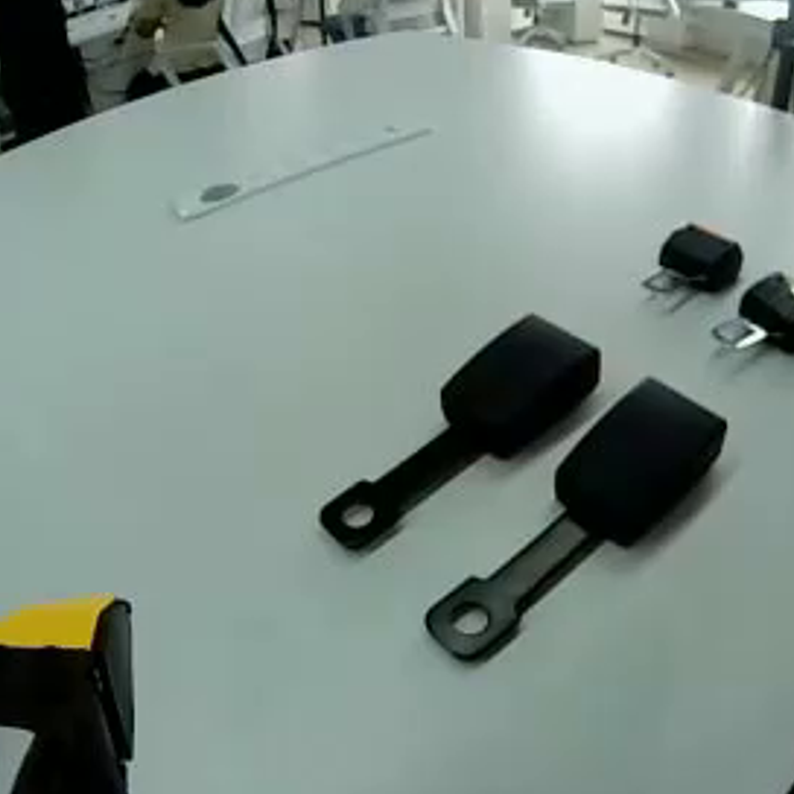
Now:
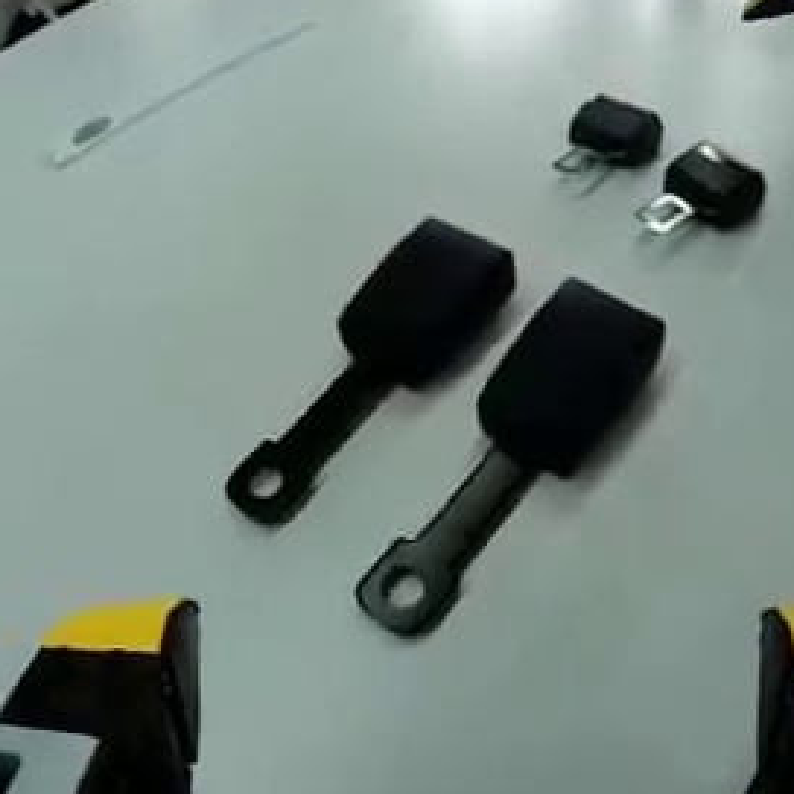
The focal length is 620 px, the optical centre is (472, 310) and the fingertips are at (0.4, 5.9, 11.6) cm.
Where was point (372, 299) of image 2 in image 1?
[472, 376]
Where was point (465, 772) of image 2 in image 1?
[504, 787]
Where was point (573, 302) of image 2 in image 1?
[648, 397]
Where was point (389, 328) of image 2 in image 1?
[485, 402]
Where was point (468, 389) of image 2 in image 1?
[548, 462]
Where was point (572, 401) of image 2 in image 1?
[640, 481]
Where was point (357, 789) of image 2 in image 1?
[401, 791]
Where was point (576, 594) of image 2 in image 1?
[625, 644]
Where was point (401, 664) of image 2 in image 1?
[462, 684]
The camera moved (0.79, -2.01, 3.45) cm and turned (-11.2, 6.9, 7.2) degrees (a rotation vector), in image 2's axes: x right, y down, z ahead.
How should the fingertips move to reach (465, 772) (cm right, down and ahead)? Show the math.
Same point in image 1: (504, 787)
Lens distortion: large, but it mostly cancels out here
Corrected for the turn = (504, 787) rotated by (11.2, -6.9, -7.2) degrees = (475, 614)
Disparity in y = 614 - 772 = -158 px
Pixels from centre = 614 - 310 = 304 px
Depth = (focal length · move down - pixels from centre · move ahead) / disparity = (620 · (-2.01) - 304 · 3.45) / (-158) = (-1246.2 - 1048.8) / (-158) = -2295 / (-158) = 14.5 cm
Right of the camera ≈ -0.2 cm
Down from the camera ≈ 13.5 cm
Offset = (right, down, depth) - fingertips = (-0.2, 13.5, 14.5) - (0.4, 5.9, 11.6) = (-0.6, 7.6, 2.9) cm
Would the fingertips close on that exact spot? no
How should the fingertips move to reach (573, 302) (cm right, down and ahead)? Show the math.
Same point in image 1: (648, 397)
Lens distortion: small
Corrected for the turn = (648, 397) rotated by (11.2, -6.9, -7.2) degrees = (571, 257)
Disparity in y = 257 - 302 = -45 px
Pixels from centre = 257 - 310 = -53 px
Depth = (focal length · move down - pixels from centre · move ahead) / disparity = (620 · (-2.01) - (-53) · 3.45) / (-45) = (-1246.2 - (-182.85)) / (-45) = -1063.35 / (-45) = 23.6 cm
Right of the camera = (x - centre x) · depth / focal length = (573 - 472) · 23.6 / 620 = 3.8 cm
Down from the camera = (y - centre y) · depth / focal length = (302 - 310) · 23.6 / 620 = -0.3 cm
Offset = (right, down, depth) - fingertips = (3.8, -0.3, 23.6) - (0.4, 5.9, 11.6) = (3.4, -6.2, 12.0) cm
Would the fingertips close on that exact spot? no
